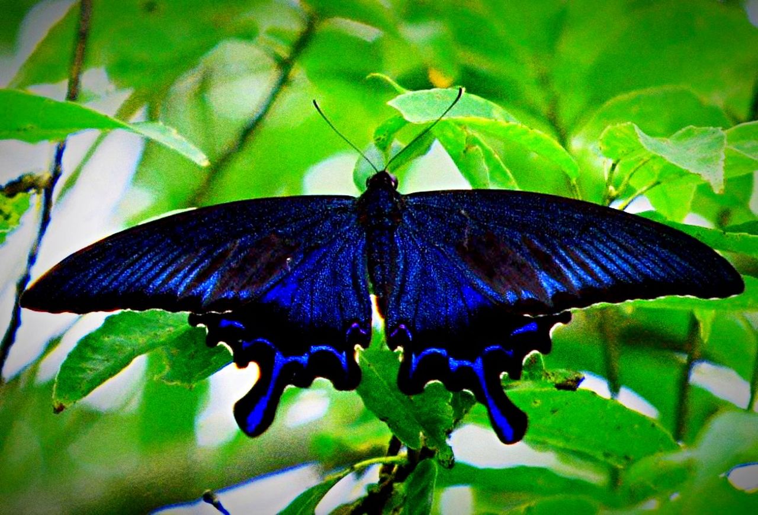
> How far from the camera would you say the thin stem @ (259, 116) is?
roughly 24.3 centimetres
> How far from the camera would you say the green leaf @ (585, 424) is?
roughly 15.7 centimetres
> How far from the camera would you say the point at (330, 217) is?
roughly 18.8 centimetres
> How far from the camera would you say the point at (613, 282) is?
roughly 15.6 centimetres
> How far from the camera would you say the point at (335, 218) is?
roughly 18.8 centimetres
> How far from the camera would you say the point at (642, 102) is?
roughly 21.1 centimetres
